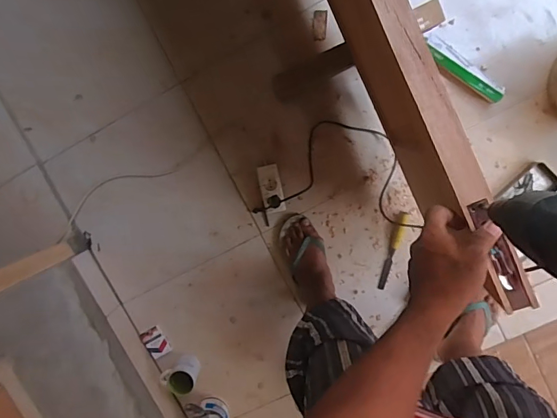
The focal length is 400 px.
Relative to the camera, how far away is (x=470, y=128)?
1143mm

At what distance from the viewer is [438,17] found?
100.0 cm

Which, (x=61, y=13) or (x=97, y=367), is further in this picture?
(x=61, y=13)

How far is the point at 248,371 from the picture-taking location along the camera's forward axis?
1255mm

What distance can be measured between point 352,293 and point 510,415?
587 millimetres

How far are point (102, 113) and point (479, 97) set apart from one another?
1.062 metres

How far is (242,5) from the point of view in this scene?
1.087 meters

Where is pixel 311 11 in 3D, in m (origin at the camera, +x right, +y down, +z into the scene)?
(0.086, -0.535, 1.093)

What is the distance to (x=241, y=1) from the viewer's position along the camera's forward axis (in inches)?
42.49

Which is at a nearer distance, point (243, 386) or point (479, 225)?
point (479, 225)

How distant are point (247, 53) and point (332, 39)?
0.239 meters

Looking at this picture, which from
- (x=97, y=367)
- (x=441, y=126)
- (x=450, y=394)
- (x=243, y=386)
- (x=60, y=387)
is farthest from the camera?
(x=243, y=386)

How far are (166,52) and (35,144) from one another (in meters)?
0.477

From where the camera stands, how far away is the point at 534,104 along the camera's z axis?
113.0cm

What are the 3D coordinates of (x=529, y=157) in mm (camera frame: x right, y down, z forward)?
(678, -140, 1139)

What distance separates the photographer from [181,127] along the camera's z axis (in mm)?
1130

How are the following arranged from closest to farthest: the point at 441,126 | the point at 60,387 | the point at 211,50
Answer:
the point at 441,126
the point at 60,387
the point at 211,50

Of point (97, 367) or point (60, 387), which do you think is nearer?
point (60, 387)

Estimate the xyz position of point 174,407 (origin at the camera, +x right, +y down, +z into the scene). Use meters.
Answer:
(-0.323, 0.613, 1.213)

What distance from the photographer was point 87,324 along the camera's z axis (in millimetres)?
1034

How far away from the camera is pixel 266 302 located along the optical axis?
1.228 meters

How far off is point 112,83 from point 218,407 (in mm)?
1033

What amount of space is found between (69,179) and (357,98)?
2.819ft
